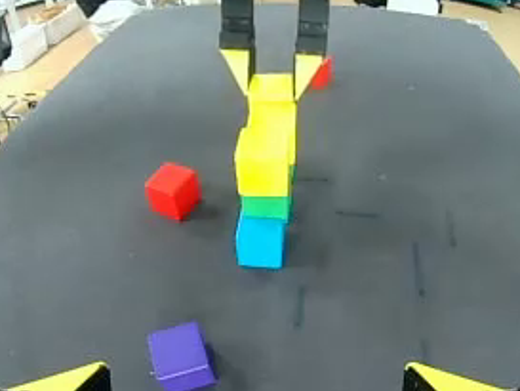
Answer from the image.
- the red cube near 172,193_width (cm): 4
- point-to-point distance the green cube near 273,208–the purple cube near 176,348 (cm): 11
